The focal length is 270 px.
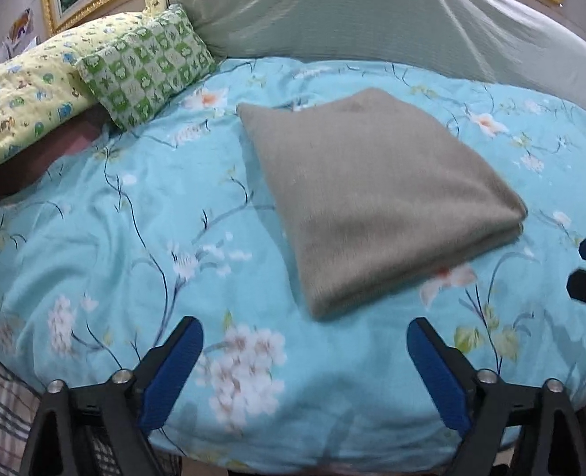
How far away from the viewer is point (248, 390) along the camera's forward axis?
0.155 m

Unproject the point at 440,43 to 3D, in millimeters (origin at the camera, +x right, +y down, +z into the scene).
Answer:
(356, -485, 473)

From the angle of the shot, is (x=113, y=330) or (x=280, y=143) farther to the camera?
(x=280, y=143)

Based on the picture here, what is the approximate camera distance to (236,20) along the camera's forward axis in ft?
1.661

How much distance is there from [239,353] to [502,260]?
24.3 cm

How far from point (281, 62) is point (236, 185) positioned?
0.425 m

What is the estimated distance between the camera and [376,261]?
0.177 m

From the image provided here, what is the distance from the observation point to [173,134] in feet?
1.302

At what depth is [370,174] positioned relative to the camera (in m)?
0.210

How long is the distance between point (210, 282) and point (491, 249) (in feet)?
0.836

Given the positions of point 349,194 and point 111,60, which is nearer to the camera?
point 349,194

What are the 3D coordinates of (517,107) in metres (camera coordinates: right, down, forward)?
(0.527, -0.317, 0.427)

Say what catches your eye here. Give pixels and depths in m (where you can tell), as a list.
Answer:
- grey-brown garment [372, 198]: 0.197 m
- yellow patterned quilt [14, 101]
- large pale bolster [376, 8]
- blue floral bed cover [133, 256]: 0.226 m
- green checked pillow [147, 66]: 0.416 m

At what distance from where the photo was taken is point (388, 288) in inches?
7.69

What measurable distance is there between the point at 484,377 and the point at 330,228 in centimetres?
14.2

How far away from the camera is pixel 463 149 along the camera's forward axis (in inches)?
9.30

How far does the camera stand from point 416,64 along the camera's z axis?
1.729 feet
